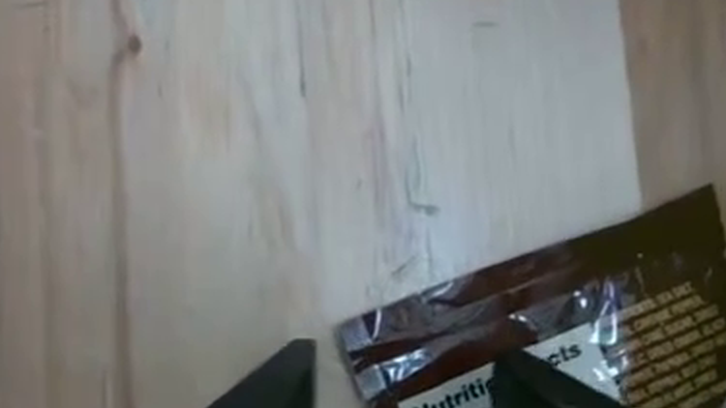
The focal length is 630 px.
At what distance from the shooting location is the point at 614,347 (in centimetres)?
11.1

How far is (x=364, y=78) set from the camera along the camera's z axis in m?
0.11

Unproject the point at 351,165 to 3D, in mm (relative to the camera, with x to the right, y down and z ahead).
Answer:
(-2, -6, 110)

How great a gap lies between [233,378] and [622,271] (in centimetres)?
7.1

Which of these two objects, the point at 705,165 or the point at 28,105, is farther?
the point at 705,165

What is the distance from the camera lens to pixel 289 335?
103 mm

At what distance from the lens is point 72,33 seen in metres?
0.11

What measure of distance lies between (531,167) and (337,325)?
1.79 inches

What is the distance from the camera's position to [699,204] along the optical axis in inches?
4.71

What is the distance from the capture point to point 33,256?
98 millimetres

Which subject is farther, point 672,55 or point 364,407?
point 672,55

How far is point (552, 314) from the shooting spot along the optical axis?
111 mm

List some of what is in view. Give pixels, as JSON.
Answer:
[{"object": "brown food packet", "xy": [579, 368]}]

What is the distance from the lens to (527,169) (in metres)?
0.12

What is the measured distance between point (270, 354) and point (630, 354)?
0.06 m

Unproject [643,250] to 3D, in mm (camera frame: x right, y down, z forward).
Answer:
(51, 9, 116)

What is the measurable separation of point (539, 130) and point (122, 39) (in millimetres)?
74
